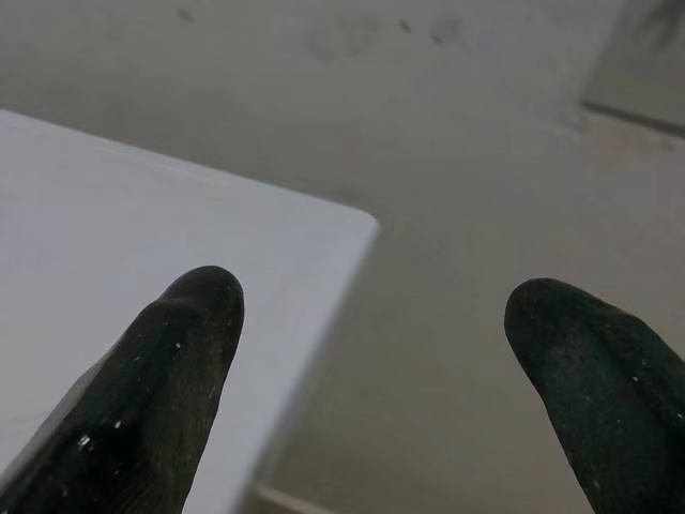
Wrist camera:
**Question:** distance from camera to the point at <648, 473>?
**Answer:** Estimated at 61 millimeters.

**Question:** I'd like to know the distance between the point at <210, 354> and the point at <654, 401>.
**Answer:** ~70 millimeters

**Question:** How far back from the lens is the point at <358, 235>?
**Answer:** The depth is 353 millimeters.

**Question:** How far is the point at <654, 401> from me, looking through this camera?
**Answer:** Looks like 60 millimeters.

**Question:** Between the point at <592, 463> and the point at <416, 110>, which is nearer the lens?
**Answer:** The point at <592, 463>, I think.

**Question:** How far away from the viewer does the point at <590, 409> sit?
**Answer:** Close to 73 millimeters.

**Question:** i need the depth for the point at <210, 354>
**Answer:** 80 millimeters, roughly.

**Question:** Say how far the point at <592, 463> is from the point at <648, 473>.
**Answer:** 12 millimeters

